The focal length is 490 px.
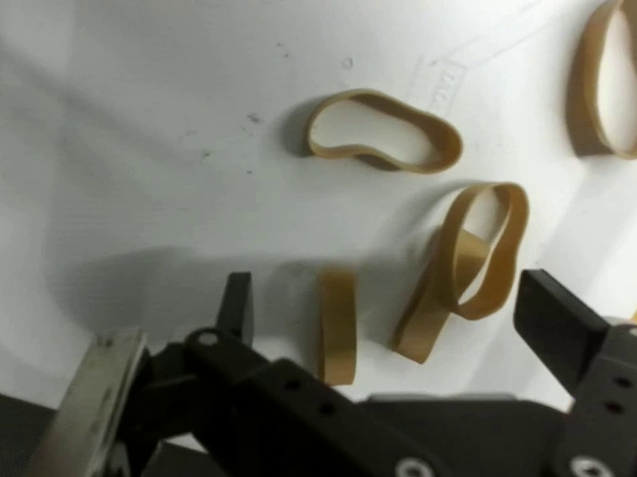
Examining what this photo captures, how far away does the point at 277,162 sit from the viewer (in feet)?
0.587

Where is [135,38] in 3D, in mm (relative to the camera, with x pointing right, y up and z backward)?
(-63, 68, -164)

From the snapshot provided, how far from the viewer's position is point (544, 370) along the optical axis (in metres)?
0.207

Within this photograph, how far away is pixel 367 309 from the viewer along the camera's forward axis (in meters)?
0.199

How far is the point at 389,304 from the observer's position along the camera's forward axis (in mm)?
198

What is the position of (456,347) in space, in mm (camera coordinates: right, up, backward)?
(57, -45, -204)

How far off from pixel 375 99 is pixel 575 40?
0.220 ft

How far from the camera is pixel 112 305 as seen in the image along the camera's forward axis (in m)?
0.199

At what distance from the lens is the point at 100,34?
0.535 feet

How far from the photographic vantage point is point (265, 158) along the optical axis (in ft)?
0.585

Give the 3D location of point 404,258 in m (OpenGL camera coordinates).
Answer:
(0.033, -0.008, -0.191)

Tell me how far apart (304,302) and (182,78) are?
0.097 m

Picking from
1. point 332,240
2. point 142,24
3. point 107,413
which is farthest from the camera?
point 332,240

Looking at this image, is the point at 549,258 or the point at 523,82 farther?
the point at 549,258

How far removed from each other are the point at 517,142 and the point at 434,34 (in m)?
0.049

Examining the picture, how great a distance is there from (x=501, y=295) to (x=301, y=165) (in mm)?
91

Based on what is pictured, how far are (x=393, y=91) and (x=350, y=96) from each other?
0.049 ft

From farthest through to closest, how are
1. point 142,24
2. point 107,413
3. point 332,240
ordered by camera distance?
point 332,240 → point 142,24 → point 107,413

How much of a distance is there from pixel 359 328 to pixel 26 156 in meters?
0.145

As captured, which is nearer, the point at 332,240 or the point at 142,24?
the point at 142,24

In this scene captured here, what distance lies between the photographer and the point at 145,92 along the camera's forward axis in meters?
0.170

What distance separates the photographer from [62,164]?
178 millimetres
